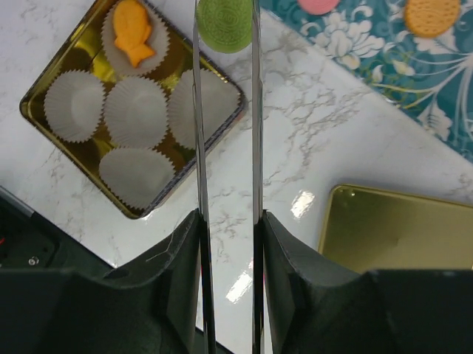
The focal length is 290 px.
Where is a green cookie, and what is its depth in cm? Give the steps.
Pixel: (226, 23)
Edge pixels: (197, 27), (251, 27)
Apparent size = 251 - 197 = 54 px
Real size ~ 3.7 cm
Depth = focal length * real size / apparent size = 290 * 3.7 / 54 = 19.9 cm
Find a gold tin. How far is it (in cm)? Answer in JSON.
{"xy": [30, 109], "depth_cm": 29.7}
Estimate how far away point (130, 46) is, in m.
0.300
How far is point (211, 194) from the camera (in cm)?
33.3
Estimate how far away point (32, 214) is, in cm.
36.3
